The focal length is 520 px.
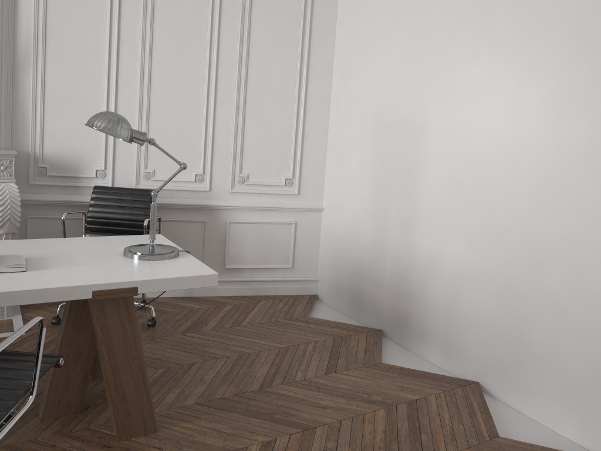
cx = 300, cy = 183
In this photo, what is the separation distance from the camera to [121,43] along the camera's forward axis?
13.1 feet

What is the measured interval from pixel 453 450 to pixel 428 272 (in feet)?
4.14

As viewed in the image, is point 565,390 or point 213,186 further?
point 213,186

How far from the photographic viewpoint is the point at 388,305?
150 inches

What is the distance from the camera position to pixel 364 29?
4103 millimetres

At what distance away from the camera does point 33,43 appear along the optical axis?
381 cm

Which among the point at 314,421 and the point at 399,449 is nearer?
the point at 399,449

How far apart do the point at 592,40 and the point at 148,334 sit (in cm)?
314

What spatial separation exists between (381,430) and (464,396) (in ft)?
2.20

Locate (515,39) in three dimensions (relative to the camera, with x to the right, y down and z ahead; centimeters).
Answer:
(122, -81, 293)

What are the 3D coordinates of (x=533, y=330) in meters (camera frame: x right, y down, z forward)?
(1.26, 0.80, 2.82)

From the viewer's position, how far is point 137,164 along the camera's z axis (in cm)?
410

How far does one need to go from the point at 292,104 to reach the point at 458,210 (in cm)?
176

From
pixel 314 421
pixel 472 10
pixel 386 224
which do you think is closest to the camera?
pixel 314 421

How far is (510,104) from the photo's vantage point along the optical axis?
9.70 ft

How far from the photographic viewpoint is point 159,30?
4048mm

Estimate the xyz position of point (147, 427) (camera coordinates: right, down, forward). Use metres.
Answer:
(-0.69, 1.10, 2.35)

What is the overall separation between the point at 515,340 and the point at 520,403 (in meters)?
0.34

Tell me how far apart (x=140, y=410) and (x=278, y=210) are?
91.7 inches

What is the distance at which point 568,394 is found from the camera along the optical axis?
264 cm

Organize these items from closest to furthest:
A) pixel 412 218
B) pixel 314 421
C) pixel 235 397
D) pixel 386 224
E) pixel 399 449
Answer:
pixel 399 449 < pixel 314 421 < pixel 235 397 < pixel 412 218 < pixel 386 224

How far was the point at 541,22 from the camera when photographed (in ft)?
9.18

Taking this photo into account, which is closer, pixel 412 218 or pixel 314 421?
pixel 314 421
